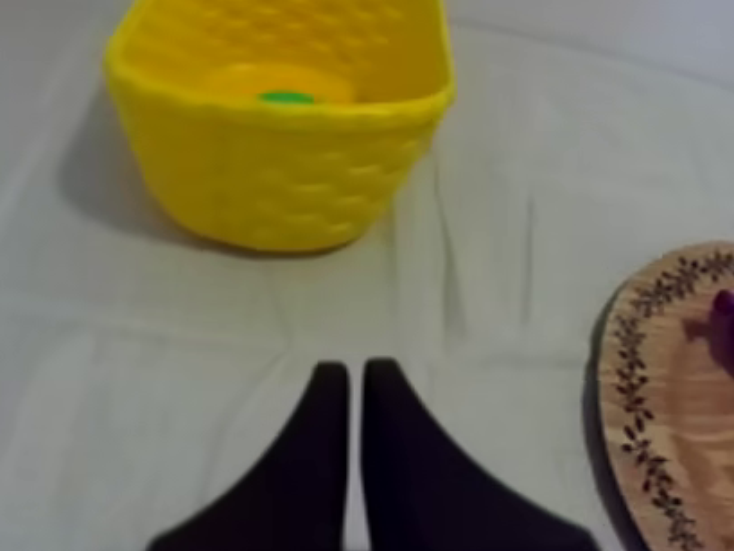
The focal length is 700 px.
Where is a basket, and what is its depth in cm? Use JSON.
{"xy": [282, 174], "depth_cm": 36.9}
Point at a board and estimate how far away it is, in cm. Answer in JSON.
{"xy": [661, 442], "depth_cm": 35.5}
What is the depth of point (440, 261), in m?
0.45
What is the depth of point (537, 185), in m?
0.52
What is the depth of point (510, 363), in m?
0.40
